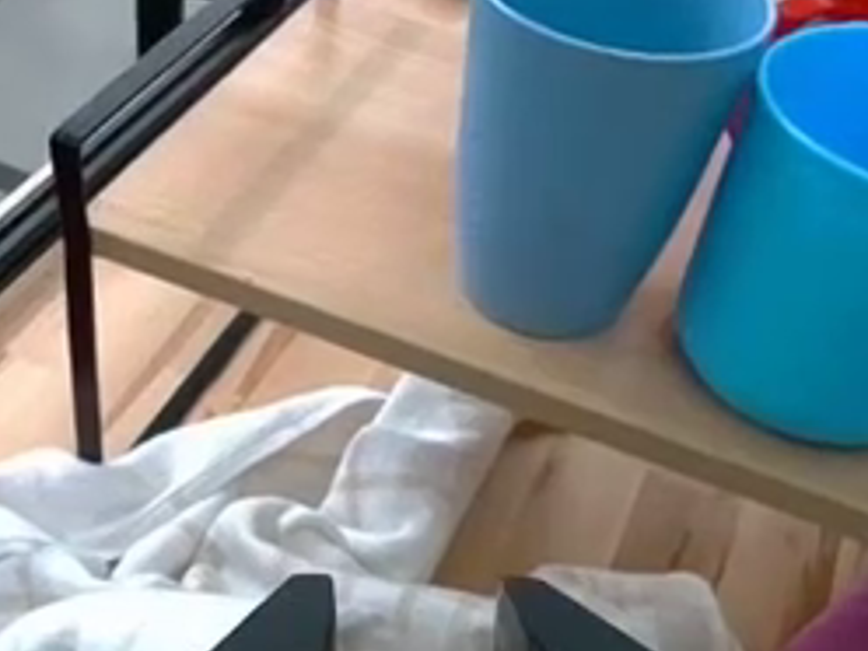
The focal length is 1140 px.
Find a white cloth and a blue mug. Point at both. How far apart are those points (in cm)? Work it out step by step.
White cloth: at (155, 519), depth ≈ 44.6 cm
Blue mug: at (621, 12), depth ≈ 32.8 cm
Offset across the image ≈ 21.8 cm
Depth offset = 44.6 - 32.8 = 11.8 cm
Straight-line distance = √(offset across the image² + depth offset²) = √(21.8² + 11.8²) = 24.8 cm
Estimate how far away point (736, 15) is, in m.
0.306
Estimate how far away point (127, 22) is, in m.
2.533
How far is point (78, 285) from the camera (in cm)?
38.8
